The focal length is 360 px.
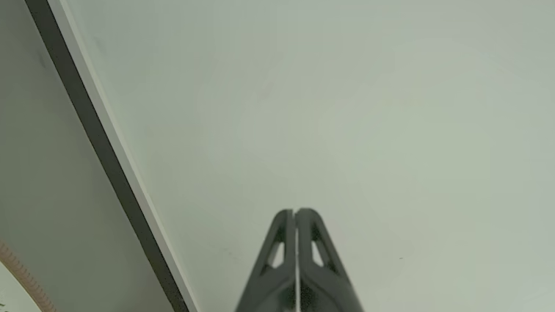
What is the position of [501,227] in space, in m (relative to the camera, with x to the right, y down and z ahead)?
(0.470, 0.148, 0.720)

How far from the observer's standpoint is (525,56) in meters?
0.583

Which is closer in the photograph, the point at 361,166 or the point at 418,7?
the point at 418,7

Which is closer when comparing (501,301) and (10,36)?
(10,36)

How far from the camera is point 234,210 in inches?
30.67

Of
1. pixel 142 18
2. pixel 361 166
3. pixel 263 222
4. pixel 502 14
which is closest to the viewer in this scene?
pixel 502 14

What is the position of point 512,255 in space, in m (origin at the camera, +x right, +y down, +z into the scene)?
(0.516, 0.216, 0.745)

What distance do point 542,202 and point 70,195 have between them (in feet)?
3.005

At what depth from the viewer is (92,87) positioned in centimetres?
68.2

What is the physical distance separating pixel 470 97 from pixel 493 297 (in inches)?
19.98

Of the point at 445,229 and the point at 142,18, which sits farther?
the point at 445,229

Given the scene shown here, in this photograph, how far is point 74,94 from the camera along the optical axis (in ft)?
2.299

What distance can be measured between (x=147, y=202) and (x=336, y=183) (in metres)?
0.413

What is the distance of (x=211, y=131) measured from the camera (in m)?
0.703

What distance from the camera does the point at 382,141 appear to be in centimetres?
67.3

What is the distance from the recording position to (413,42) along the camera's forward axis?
1.952ft

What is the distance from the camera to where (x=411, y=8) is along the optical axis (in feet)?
1.885

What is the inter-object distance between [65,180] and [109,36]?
0.271m

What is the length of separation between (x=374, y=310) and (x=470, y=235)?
0.301 meters

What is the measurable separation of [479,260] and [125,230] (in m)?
0.800

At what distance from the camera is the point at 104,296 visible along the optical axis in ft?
2.324

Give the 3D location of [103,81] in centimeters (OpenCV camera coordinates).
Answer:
(-32.1, -13.7, 68.4)

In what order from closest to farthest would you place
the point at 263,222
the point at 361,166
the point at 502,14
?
the point at 502,14, the point at 361,166, the point at 263,222
